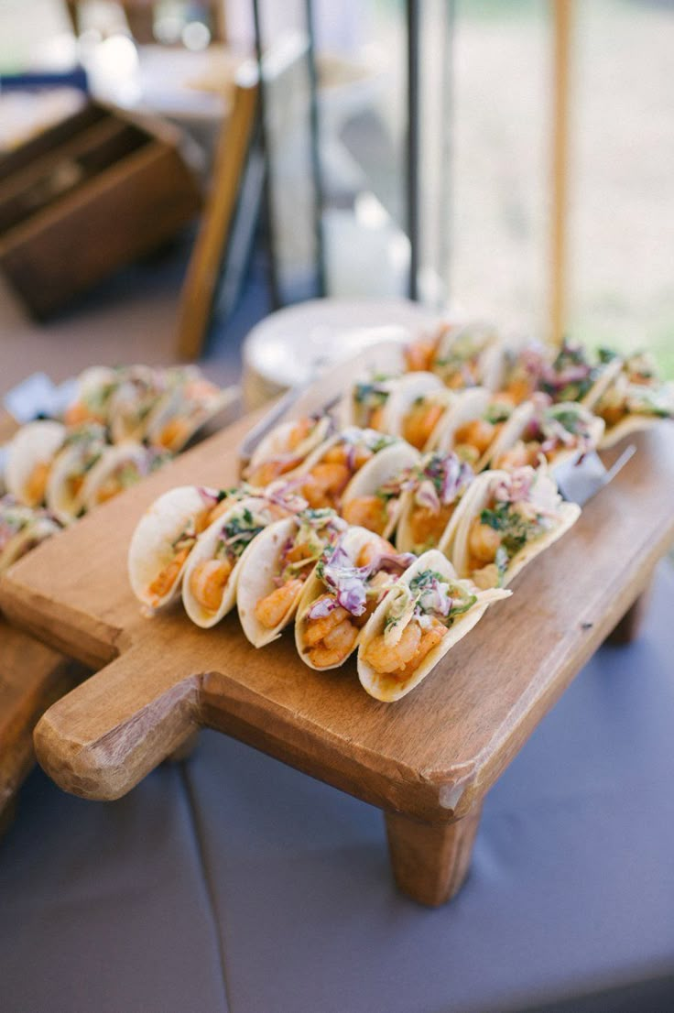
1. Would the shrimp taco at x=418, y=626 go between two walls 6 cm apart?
yes
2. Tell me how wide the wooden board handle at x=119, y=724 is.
I'd put it at 5.8 cm.
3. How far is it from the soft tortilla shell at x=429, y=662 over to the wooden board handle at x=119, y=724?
16.6 cm or so.
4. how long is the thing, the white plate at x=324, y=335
17.3 cm or so.
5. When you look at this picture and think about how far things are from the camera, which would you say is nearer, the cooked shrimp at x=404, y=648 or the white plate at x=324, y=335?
The cooked shrimp.
